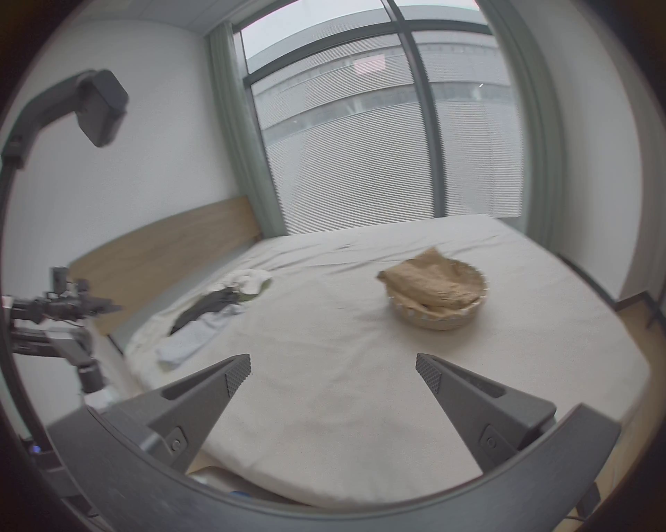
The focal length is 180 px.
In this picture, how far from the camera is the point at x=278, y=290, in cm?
Around 74.5 cm.
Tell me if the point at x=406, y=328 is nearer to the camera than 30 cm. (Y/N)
N.
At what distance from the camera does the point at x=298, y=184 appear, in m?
Around 1.492 m.
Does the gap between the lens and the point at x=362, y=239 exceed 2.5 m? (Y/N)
N.
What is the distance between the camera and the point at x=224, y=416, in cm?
Around 28.0 cm.
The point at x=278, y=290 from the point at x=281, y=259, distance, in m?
Around 0.366 m.
